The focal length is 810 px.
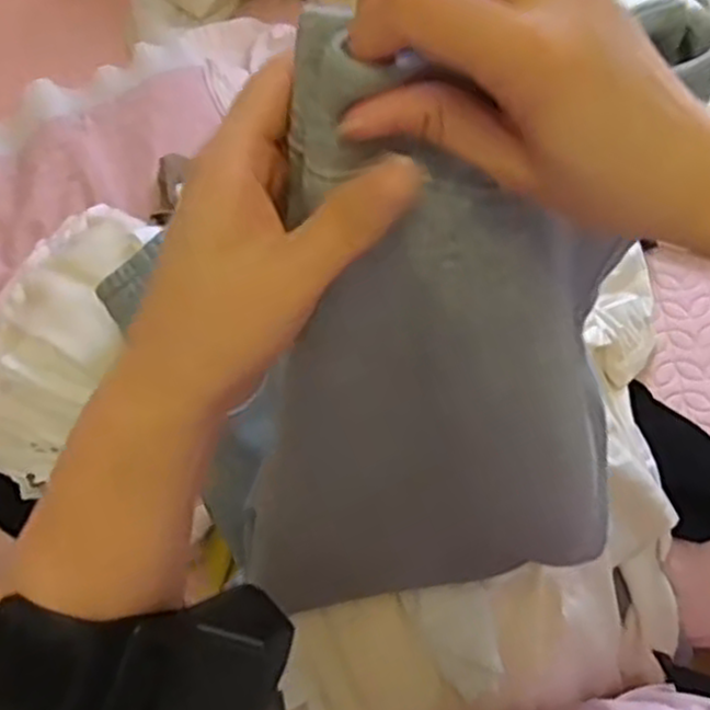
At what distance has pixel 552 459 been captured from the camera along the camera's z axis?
1.319ft

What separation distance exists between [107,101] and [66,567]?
2.746ft

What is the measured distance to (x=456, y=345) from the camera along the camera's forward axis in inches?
12.66

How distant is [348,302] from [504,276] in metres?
0.058

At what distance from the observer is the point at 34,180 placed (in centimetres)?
95.3

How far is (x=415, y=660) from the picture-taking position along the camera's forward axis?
0.797 m

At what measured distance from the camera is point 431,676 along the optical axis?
795 mm

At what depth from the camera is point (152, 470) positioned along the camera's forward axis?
0.264 meters

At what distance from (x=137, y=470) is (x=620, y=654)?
2.447 ft

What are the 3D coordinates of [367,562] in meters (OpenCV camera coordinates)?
(0.012, 0.148, 0.606)

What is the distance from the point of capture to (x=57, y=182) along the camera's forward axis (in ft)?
3.115

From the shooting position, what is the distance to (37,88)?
3.234 ft

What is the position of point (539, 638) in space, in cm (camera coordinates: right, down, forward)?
(17.8, 26.6, 78.0)

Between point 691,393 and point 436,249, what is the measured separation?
757 mm

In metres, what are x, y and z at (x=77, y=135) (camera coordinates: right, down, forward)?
(-0.318, -0.259, 0.970)

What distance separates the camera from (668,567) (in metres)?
0.865
